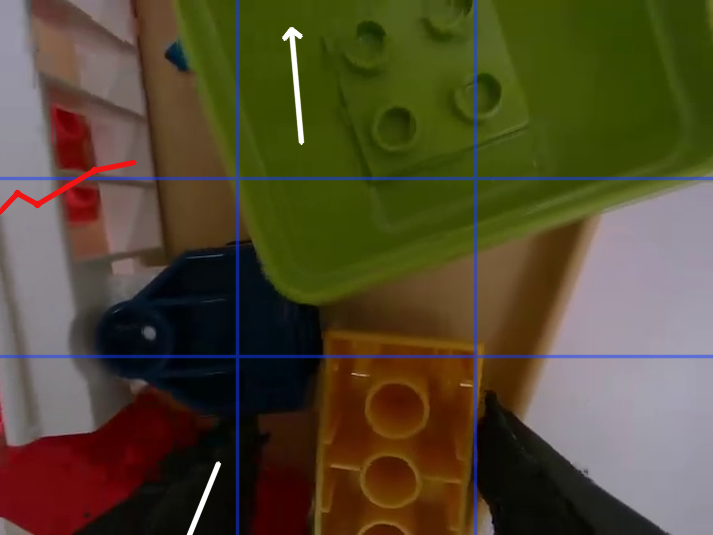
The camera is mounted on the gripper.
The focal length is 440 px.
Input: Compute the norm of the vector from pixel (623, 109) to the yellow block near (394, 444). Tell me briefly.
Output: Approximately 3 in.
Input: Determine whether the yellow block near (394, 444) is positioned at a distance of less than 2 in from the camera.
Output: nope
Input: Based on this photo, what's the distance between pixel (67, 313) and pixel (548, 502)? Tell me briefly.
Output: Close to 3 in.
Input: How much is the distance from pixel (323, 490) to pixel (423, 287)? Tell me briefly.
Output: Roughly 2 in.
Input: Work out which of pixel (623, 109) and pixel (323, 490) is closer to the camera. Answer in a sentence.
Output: I'd say pixel (623, 109).
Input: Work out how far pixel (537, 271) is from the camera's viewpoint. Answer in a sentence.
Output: I'd estimate 4 in.
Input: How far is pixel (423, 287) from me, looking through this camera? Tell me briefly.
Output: About 4 in.
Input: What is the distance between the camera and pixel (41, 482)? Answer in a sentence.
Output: I'd say 4 in.
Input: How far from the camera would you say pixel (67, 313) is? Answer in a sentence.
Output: I'd say 3 in.
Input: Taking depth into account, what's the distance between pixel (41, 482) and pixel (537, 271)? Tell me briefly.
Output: Around 5 in.
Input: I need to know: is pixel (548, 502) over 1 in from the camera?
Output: yep
